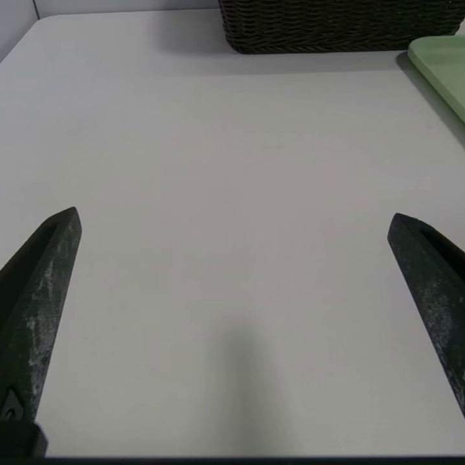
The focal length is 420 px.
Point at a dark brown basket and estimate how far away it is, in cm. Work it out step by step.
Pixel: (272, 26)
Edges: (224, 26), (458, 26)
Size in the image = 458 - 224 = 234 px
Real size ~ 23.6 cm
Distance = focal length * real size / size in the image = 420 * 23.6 / 234 = 42.4 cm
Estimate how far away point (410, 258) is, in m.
0.110
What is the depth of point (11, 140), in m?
0.339
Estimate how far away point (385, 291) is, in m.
0.216
